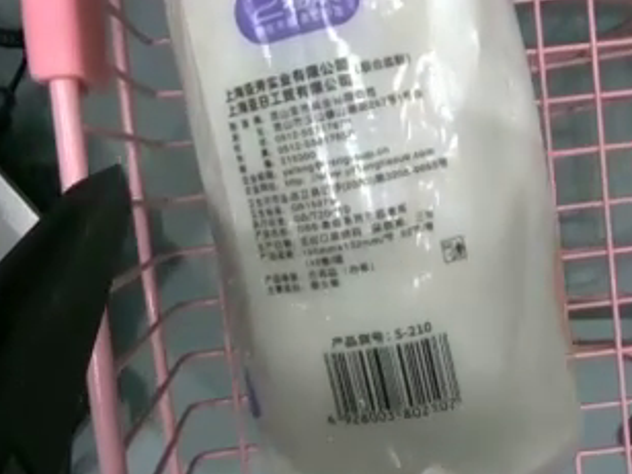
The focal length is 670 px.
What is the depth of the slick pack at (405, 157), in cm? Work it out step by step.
Physical size ≈ 7.8 cm
Endpoints: (210, 201), (539, 128)
Apparent size = √((539 − 210)² + (201 − 128)²) = 337 px
Distance = focal length × physical size / apparent size = 670 × 7.8 / 337 = 15.5 cm
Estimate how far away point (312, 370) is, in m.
0.149
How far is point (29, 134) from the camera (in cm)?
73.4
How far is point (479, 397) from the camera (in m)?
0.146
